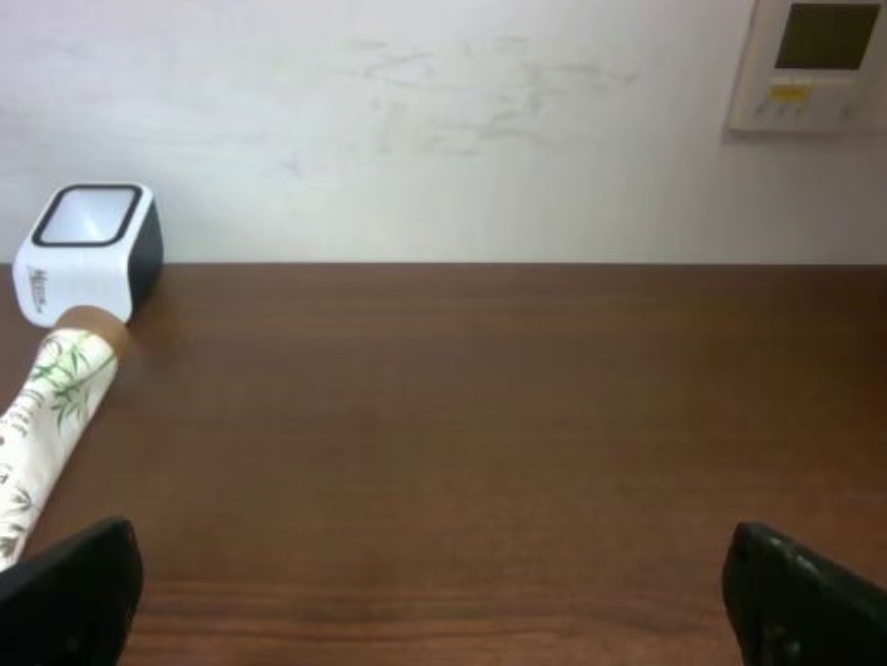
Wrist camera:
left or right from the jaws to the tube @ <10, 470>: Left
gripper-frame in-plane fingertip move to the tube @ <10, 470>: Left 0.213 metres / down 0.118 metres
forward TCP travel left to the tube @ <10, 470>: 0.171 metres
